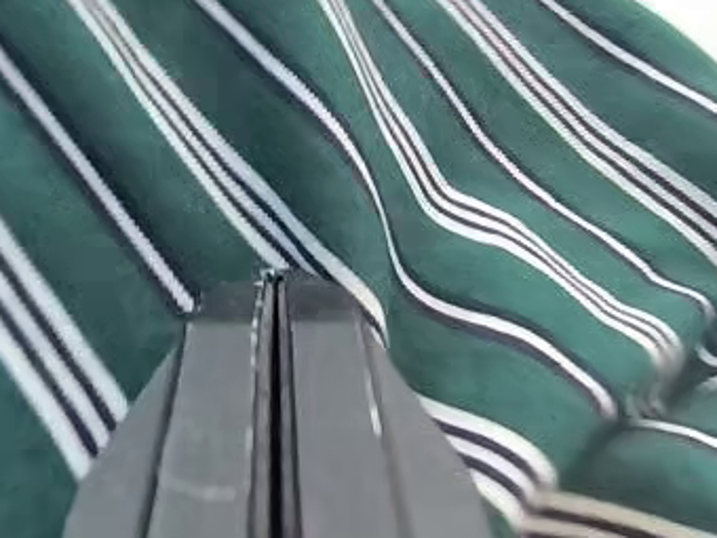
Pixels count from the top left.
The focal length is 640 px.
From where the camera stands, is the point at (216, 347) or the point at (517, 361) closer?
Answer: point at (216, 347)
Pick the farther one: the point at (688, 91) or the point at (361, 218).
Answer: point at (688, 91)
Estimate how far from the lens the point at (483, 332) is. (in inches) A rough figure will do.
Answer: 4
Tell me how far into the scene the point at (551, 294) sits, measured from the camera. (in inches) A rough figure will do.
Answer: 5
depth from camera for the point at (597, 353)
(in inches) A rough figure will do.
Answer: 5
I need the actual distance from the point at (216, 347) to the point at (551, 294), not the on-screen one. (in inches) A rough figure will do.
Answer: 3
